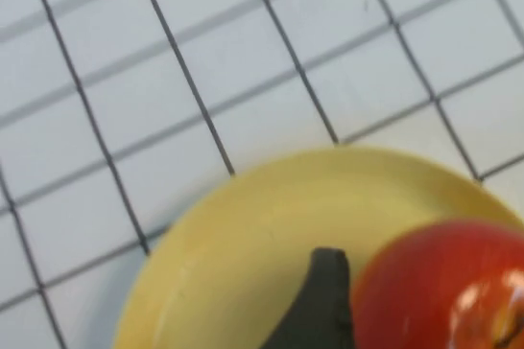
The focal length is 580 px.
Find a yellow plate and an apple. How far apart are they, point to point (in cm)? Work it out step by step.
Yellow plate: at (223, 278), depth ≈ 24.9 cm
Apple: at (464, 307), depth ≈ 15.0 cm
Offset in the image plane ≈ 7.7 cm
Depth offset = 24.9 − 15.0 = 9.9 cm
Distance = √(offset in the image plane² + depth offset²) = √(7.7² + 9.9²) = 12.5 cm
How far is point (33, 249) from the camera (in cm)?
26.4
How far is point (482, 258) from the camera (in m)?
0.15
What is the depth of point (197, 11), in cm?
28.3
